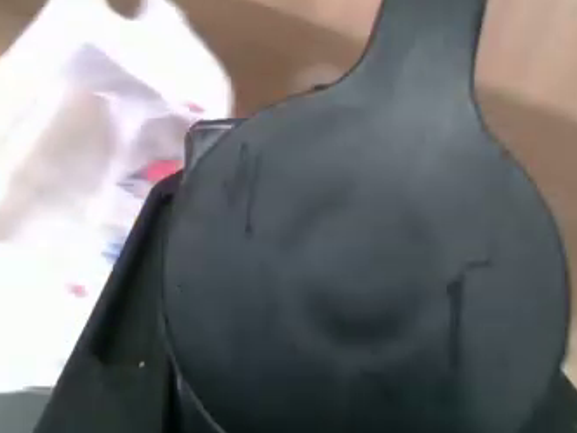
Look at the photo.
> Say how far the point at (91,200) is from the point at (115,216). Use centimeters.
3.1
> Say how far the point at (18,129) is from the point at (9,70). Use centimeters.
6.5
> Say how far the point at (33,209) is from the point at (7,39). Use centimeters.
21.7
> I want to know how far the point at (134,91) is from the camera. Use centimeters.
52.5
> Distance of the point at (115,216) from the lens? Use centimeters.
51.9
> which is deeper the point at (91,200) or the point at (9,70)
point at (91,200)
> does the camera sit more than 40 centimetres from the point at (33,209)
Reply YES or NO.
YES
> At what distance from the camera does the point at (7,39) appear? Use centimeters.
58.3
